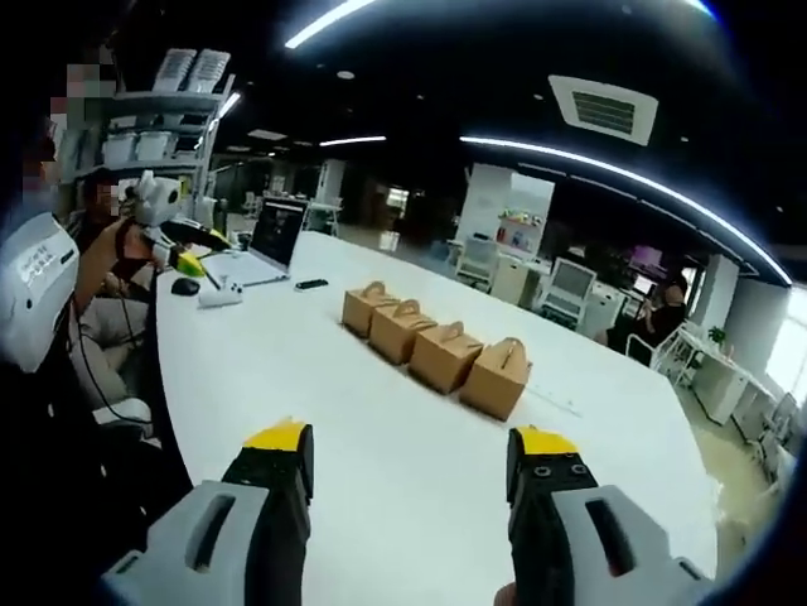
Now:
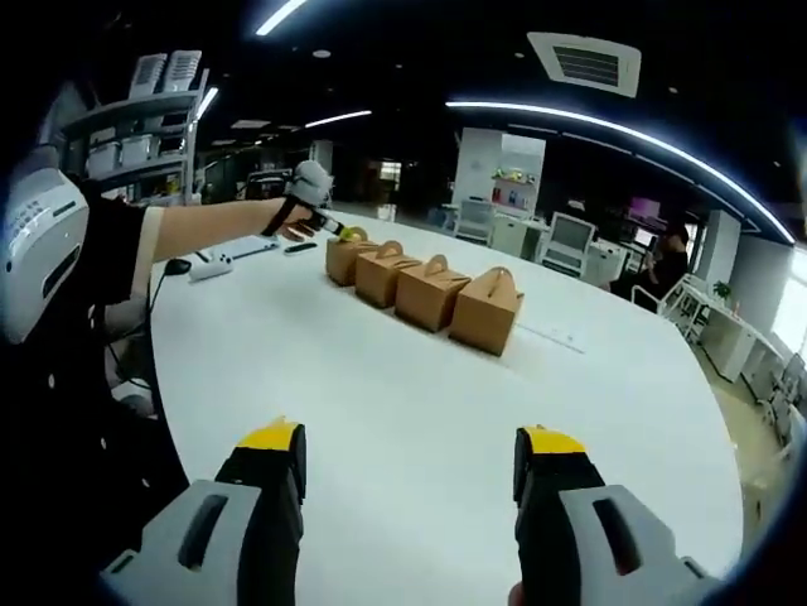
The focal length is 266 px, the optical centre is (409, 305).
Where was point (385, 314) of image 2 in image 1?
[398, 371]
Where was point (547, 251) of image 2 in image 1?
[548, 296]
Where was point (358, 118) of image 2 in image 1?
[373, 142]
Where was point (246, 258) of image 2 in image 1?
[257, 287]
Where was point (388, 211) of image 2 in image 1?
[391, 239]
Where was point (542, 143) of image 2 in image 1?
[551, 185]
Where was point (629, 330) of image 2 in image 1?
[624, 389]
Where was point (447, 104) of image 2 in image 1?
[461, 138]
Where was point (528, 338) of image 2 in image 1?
[532, 402]
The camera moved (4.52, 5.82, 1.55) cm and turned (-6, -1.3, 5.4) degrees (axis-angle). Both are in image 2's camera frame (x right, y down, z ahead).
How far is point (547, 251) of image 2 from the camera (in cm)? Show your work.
Same point in image 1: (548, 296)
Lens distortion: too large to triangulate
Depth ≈ 235.5 cm
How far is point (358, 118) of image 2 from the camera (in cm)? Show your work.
Same point in image 1: (373, 142)
Lens distortion: too large to triangulate
Depth ≈ 448.1 cm
